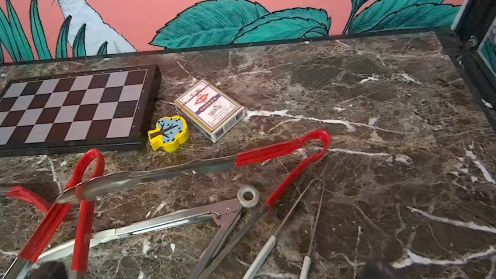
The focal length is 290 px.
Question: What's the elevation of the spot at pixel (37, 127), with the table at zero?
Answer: ~2.9 centimetres

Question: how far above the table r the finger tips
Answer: ~21.8 centimetres

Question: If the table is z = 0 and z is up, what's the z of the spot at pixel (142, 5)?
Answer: ~6.7 centimetres

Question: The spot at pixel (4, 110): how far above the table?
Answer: ~3.0 centimetres

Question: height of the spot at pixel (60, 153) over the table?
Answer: ~0.0 centimetres

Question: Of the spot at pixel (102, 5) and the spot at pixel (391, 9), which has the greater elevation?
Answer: The spot at pixel (102, 5)

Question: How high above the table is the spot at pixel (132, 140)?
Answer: ~2.2 centimetres

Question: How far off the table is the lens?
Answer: ~32.1 centimetres

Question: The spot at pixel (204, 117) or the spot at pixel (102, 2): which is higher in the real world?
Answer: The spot at pixel (102, 2)

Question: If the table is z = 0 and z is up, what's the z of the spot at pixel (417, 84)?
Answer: ~0.0 centimetres

